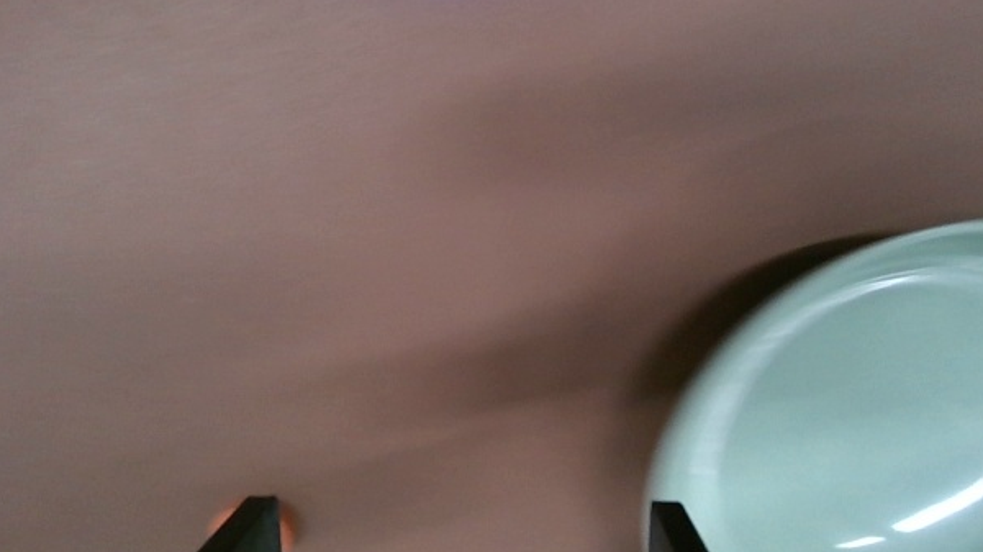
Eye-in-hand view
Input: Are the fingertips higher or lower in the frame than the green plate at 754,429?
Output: lower
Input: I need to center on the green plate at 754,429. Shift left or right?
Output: right
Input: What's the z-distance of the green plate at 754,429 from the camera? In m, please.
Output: 0.233
